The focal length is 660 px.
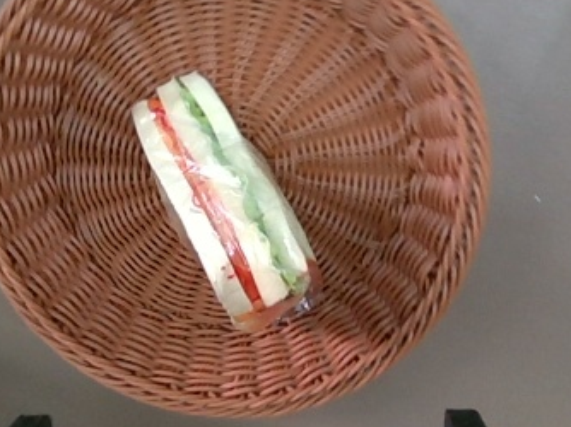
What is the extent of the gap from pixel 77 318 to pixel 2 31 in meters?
0.173

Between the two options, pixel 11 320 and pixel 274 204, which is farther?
pixel 11 320

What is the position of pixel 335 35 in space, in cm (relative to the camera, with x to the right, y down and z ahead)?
(3.0, -10.6, 38.6)

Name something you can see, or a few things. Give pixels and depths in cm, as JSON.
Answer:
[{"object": "sandwich", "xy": [226, 202], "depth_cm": 33.4}, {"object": "basket", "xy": [67, 274], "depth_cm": 41.6}]

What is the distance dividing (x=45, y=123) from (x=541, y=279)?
0.328 metres

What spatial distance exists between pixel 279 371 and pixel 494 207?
0.170 meters

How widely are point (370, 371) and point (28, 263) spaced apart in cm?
21.2

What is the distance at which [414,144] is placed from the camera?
397 millimetres

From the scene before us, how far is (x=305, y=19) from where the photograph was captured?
38.5 cm

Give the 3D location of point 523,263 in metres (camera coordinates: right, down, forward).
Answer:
(0.154, 0.032, 0.429)

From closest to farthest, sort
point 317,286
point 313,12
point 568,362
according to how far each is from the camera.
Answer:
point 313,12
point 317,286
point 568,362

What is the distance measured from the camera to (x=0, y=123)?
37.9cm

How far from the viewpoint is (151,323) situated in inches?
16.98

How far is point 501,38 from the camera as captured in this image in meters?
0.394

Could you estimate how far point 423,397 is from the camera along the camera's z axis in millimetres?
455

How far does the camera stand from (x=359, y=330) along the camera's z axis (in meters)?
0.402

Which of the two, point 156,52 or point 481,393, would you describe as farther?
point 481,393

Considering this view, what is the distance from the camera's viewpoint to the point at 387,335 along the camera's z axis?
390mm
